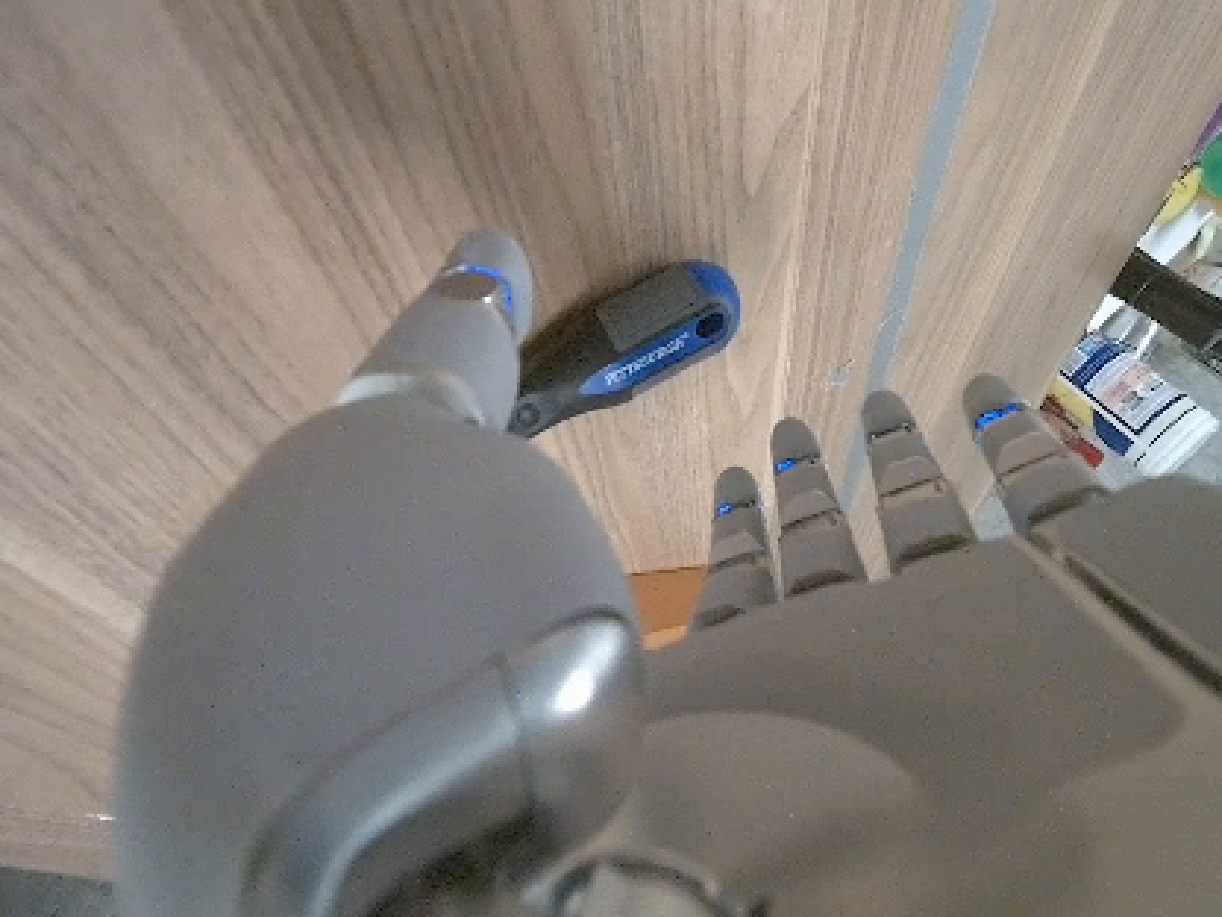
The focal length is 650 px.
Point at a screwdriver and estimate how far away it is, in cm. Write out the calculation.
Position in the image: (621, 348)
Opposite edges: (594, 301), (642, 392)
Apparent span = √((642 − 594)² + (392 − 301)²) = 103 px
Physical span ≈ 3.4 cm
Distance from the camera = focal length × physical span ÷ apparent span = 650 × 3.4 ÷ 103 = 21.5 cm
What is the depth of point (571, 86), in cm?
18.2
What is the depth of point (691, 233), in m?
0.242
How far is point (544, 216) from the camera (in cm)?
20.4
